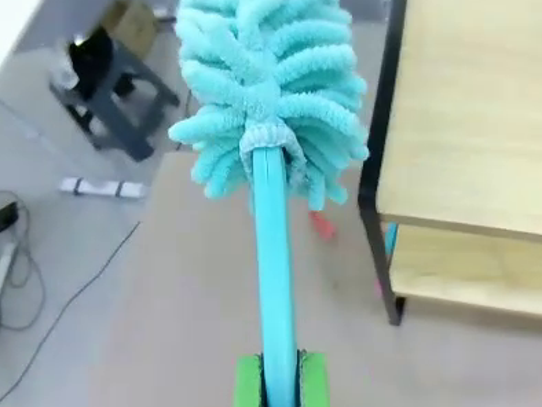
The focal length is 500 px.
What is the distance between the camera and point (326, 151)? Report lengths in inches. 6.0 in
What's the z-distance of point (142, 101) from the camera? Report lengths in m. 2.030 m
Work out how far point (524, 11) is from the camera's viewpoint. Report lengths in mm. 303 mm
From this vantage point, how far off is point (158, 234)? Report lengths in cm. 72.8 cm
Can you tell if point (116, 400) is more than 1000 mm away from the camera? No
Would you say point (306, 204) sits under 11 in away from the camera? No
